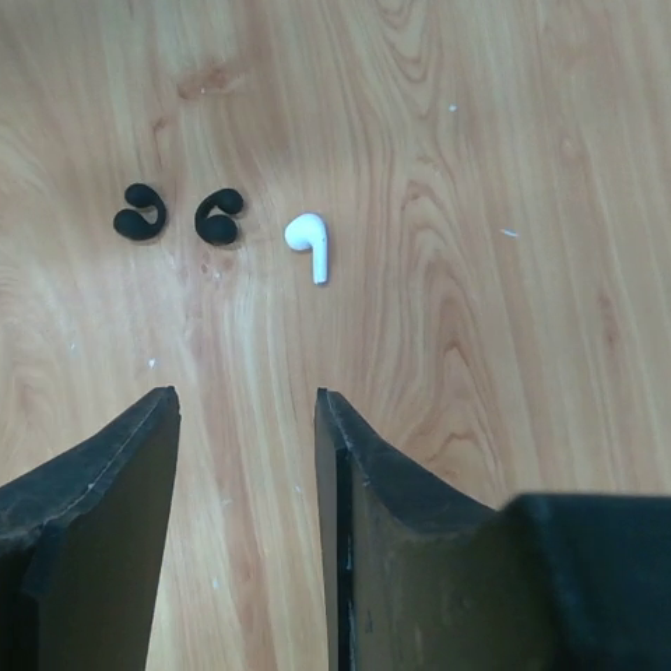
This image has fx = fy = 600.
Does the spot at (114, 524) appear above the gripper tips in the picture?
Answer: no
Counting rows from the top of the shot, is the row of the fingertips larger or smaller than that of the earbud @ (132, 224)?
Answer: larger
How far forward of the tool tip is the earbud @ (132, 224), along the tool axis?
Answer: 13.6 cm
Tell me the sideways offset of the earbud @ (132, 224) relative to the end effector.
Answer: 5.6 cm to the left
